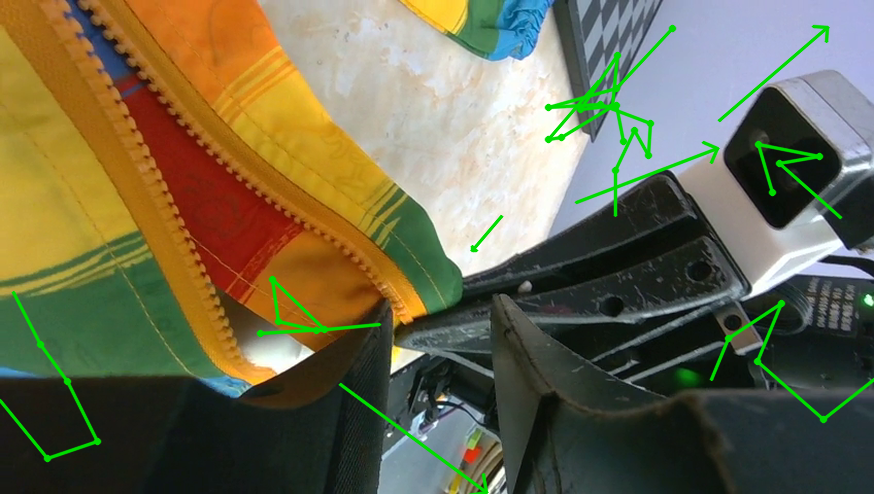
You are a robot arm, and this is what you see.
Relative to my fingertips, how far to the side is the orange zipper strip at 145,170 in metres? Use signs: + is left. 0.068
